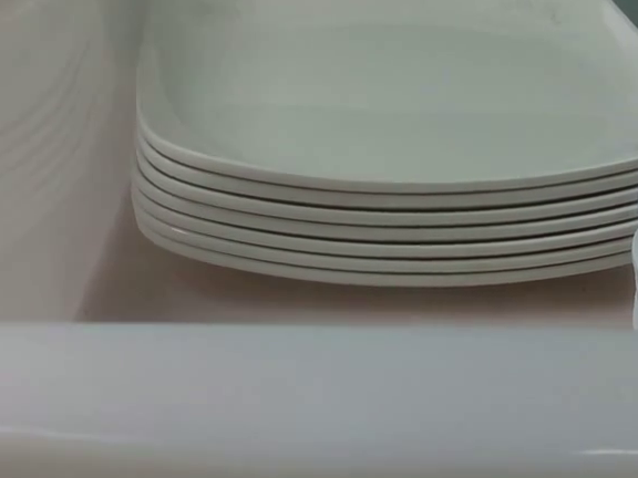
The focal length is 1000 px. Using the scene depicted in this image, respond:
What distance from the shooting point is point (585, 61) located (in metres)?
0.488

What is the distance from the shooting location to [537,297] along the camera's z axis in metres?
0.409

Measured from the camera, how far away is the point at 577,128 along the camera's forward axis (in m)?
0.436

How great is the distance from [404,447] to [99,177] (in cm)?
32.8

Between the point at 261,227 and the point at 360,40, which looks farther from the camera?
the point at 360,40

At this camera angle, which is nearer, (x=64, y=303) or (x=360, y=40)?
(x=64, y=303)

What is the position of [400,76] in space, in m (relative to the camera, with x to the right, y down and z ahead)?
(0.040, -0.080, 0.490)

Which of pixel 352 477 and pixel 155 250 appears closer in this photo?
pixel 352 477

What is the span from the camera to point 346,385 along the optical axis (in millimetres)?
146

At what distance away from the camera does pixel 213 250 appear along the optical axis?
387 millimetres

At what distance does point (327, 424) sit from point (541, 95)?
358 mm

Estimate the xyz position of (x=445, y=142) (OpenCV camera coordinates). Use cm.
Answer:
(5.5, -4.2, 42.9)

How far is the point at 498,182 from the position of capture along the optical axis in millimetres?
365

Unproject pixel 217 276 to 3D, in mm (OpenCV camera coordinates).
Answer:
(-42, 16, 421)

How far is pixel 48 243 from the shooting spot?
0.384m

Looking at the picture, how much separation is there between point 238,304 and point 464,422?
10.86 inches

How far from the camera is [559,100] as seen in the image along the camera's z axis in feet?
1.520

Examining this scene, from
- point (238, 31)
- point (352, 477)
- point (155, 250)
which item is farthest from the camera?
point (238, 31)

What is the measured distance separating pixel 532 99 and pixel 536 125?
2.8 cm

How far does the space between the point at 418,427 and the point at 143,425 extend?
0.127ft

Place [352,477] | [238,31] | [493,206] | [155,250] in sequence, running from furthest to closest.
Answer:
[238,31] → [155,250] → [493,206] → [352,477]

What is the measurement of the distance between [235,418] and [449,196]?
23.6 cm

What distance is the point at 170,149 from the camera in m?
0.371
